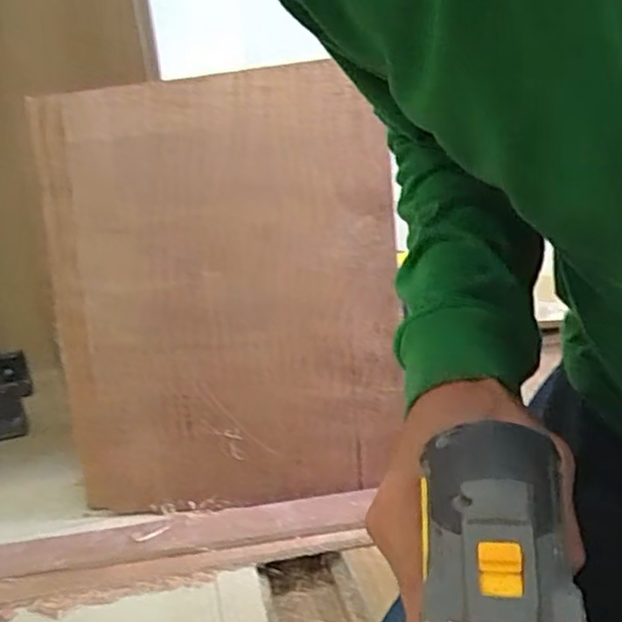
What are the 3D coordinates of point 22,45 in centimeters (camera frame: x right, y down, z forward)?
(-49.0, -44.9, 116.2)

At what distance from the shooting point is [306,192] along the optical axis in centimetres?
85.1

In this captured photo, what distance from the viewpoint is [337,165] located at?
0.845 metres

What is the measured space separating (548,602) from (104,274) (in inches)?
29.21

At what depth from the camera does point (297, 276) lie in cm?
86.7

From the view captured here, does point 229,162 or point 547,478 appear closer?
point 547,478

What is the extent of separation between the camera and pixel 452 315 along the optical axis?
1.182 ft

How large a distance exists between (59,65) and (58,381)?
1.923 feet

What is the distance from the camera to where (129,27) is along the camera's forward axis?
4.822ft

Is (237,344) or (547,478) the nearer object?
(547,478)

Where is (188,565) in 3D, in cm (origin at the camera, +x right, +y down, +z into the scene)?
(-14.3, 29.8, 77.8)

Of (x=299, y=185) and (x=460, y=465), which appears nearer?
(x=460, y=465)

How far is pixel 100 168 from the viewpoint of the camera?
0.867 meters

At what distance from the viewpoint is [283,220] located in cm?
85.8

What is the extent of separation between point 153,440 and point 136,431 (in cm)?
2.5

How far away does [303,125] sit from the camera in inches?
33.20

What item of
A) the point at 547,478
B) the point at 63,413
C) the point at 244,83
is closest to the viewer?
the point at 547,478

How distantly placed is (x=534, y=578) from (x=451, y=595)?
0.028m

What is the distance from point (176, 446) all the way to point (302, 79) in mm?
493

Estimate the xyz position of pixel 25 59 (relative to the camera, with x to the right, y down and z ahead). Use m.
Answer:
(-0.479, -0.421, 1.148)

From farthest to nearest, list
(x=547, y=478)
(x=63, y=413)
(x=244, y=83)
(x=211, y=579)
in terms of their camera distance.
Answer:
(x=63, y=413)
(x=244, y=83)
(x=211, y=579)
(x=547, y=478)

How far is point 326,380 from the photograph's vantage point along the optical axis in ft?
2.870

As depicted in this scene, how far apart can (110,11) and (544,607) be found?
4.941 ft
